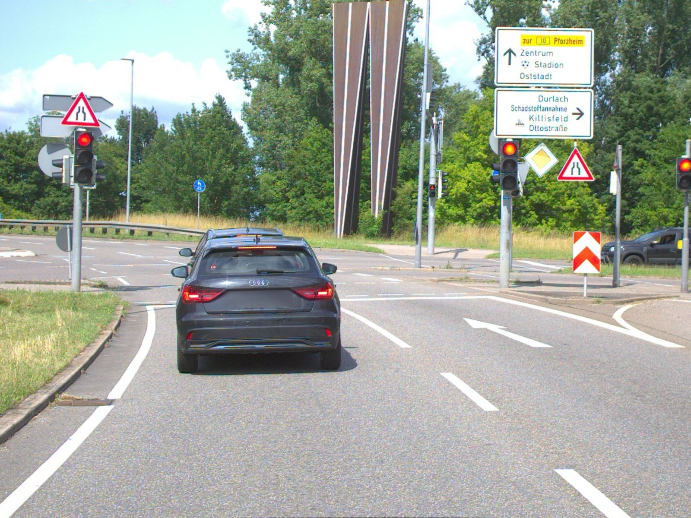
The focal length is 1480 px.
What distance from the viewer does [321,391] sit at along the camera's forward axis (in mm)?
13937

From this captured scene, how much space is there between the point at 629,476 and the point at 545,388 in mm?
4999

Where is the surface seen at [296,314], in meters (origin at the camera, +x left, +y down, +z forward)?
(0.50, 0.56, 15.00)

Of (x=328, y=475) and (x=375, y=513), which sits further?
(x=328, y=475)

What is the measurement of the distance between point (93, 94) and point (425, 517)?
24.8 metres

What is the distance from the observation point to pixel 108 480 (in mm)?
9043

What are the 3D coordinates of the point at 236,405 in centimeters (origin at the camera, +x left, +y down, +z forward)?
(95, 126, 1288)

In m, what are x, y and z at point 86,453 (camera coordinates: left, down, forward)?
(1.76, 1.32, 10.11)

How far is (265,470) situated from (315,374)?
5874mm

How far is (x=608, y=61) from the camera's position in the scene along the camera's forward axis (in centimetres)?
3327

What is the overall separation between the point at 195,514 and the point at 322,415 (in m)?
4.01

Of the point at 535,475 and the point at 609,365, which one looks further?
the point at 609,365

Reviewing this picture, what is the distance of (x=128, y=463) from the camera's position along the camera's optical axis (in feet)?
31.9

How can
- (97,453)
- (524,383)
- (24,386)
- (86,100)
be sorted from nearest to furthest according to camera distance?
1. (97,453)
2. (24,386)
3. (524,383)
4. (86,100)

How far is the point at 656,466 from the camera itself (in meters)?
9.64

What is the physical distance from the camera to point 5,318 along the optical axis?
64.5ft

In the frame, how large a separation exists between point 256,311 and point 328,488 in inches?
248

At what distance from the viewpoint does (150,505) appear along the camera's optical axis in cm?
824

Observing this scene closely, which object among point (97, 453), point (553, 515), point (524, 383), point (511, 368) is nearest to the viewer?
point (553, 515)

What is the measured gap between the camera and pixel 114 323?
20.7m

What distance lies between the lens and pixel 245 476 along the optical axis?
917cm

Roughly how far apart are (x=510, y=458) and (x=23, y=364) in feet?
21.1

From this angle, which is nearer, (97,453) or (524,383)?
(97,453)
